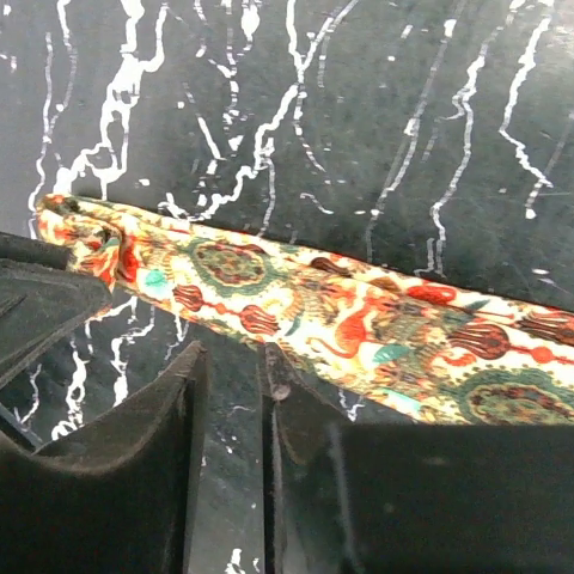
Fingertips to the patterned cloth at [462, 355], what's the distance? Answer in a sentence.
The distance from the fingertips to the patterned cloth is 0.07 meters.
